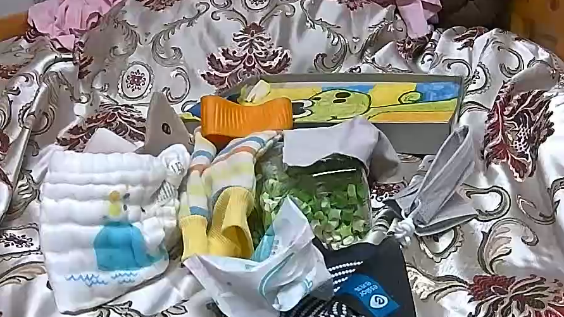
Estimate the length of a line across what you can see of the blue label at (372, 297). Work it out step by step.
Actual span ≈ 3.6 cm
Endpoints: (346, 279), (393, 311)
Span in pixels = √((393 − 346)² + (311 − 279)²) = 57 px
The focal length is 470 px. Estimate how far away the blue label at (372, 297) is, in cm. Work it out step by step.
Depth = focal length × actual span / span in pixels = 470 × 3.6 / 57 = 29.7 cm
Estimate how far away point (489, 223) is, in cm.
38.5
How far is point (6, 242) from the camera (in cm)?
35.2
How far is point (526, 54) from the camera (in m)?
0.614
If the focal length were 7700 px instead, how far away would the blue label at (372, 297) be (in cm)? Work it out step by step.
Depth = focal length × actual span / span in pixels = 7700 × 3.6 / 57 = 486.3 cm
